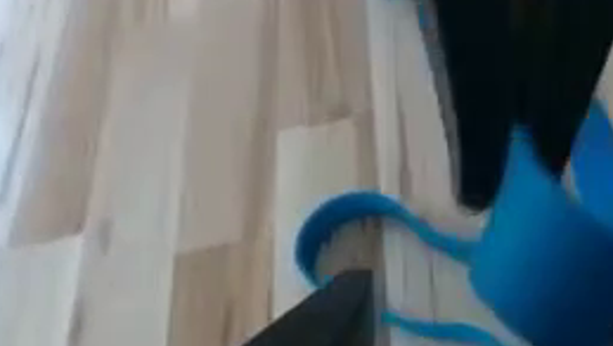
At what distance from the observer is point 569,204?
0.263 ft

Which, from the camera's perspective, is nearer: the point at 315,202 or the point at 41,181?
the point at 315,202

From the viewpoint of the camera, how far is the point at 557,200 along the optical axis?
81 millimetres

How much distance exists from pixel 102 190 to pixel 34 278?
0.150 ft

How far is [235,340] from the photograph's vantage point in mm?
293

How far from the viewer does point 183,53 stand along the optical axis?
1.260 feet

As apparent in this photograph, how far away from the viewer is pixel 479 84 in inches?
3.51

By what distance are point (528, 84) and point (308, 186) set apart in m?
0.229

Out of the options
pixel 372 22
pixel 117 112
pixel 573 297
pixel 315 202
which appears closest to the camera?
pixel 573 297

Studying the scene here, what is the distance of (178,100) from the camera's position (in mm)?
369

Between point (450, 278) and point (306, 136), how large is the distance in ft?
0.309

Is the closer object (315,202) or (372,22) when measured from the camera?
(315,202)

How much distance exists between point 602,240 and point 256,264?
0.234m

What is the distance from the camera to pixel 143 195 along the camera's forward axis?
13.61 inches

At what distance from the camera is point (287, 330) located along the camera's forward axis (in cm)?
8.4

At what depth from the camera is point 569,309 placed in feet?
0.270

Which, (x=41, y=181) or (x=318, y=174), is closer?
(x=318, y=174)

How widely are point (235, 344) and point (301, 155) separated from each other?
8.3 centimetres

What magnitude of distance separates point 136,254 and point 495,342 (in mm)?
156

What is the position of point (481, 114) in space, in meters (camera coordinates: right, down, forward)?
(0.021, -0.007, 0.090)

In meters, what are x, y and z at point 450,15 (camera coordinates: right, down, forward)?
(0.017, -0.018, 0.087)

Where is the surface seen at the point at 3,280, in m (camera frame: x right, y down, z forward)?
(-0.127, 0.046, 0.348)

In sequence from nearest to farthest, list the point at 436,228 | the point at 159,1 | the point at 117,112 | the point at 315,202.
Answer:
the point at 436,228 → the point at 315,202 → the point at 117,112 → the point at 159,1
